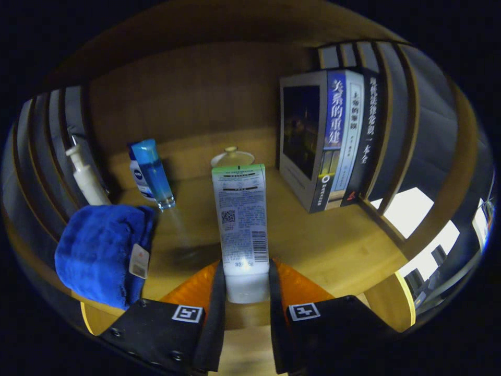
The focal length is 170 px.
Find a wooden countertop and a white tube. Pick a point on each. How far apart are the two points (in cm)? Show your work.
Wooden countertop: at (326, 245), depth ≈ 22.3 cm
White tube: at (243, 224), depth ≈ 12.1 cm
Gap across the image ≈ 13.6 cm
Depth gap = 22.3 - 12.1 = 10.2 cm
Straight-line distance = √(gap across the image² + depth gap²) = √(13.6² + 10.2²) = 17.0 cm
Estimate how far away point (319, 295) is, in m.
0.075
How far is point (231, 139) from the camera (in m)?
0.366
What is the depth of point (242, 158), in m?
0.335
